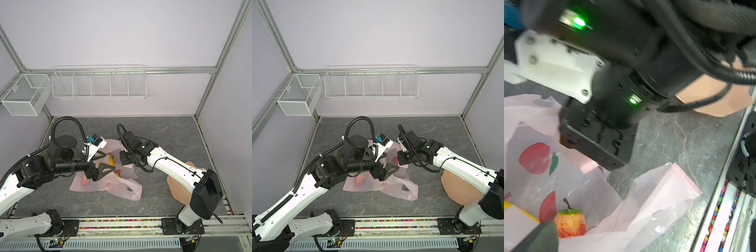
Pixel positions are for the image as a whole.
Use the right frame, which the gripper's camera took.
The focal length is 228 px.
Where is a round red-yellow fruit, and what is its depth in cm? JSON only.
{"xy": [571, 223], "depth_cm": 33.8}
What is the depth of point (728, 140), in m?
0.529
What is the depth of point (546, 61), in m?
0.182
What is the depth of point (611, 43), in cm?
11.2
